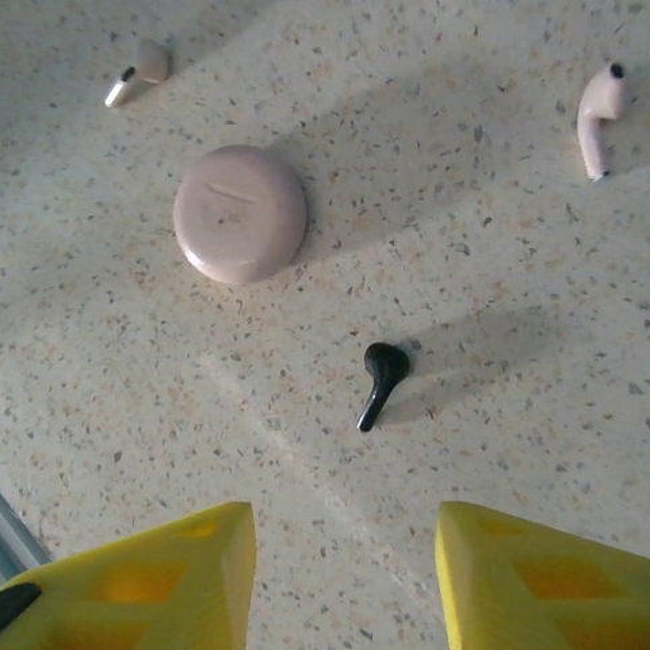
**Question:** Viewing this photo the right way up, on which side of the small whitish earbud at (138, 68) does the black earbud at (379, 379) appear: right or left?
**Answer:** right

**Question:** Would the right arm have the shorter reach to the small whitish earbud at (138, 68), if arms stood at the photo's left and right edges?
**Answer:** no

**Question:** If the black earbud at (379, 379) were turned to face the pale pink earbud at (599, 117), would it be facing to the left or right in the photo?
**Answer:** right

